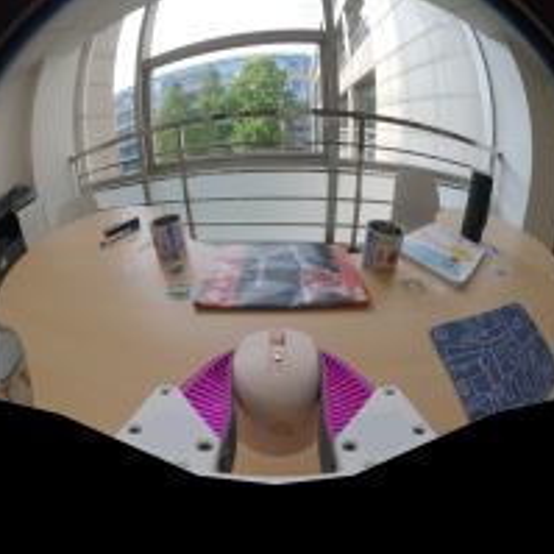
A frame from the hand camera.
From where the picture was taken, the surface at (430, 210) is about 119.1 cm away.
Of the surface at (329, 349) and the surface at (243, 118), the one sitting further away is the surface at (243, 118).
From the viewpoint of this photo, the surface at (176, 157) is 167.1 cm away.
Seen from the camera, the surface at (402, 416) lies at a depth of 7.6 cm.
Depth-wise, of the surface at (341, 329) and the surface at (151, 185), the nearer is the surface at (341, 329).
